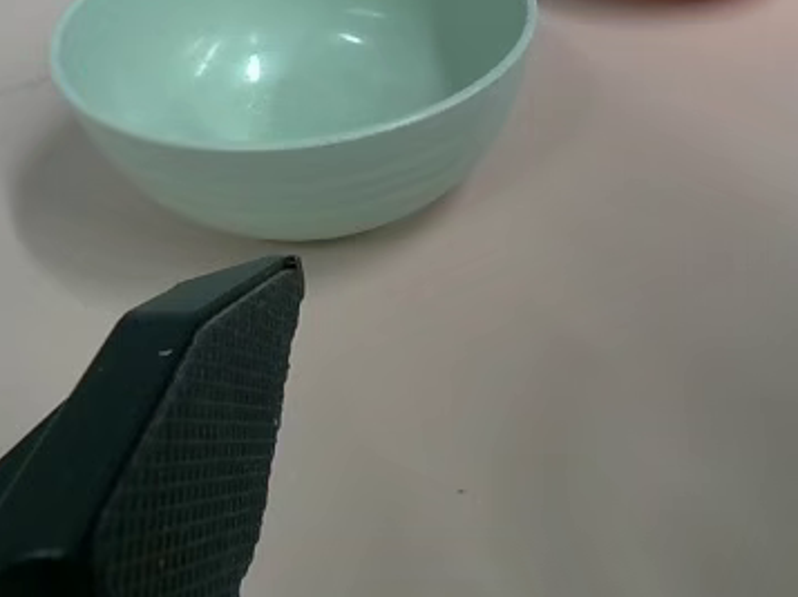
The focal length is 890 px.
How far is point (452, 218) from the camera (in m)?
0.255
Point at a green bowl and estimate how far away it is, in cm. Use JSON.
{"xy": [296, 68], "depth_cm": 29.5}
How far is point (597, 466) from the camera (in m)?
0.192
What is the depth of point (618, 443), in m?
0.196
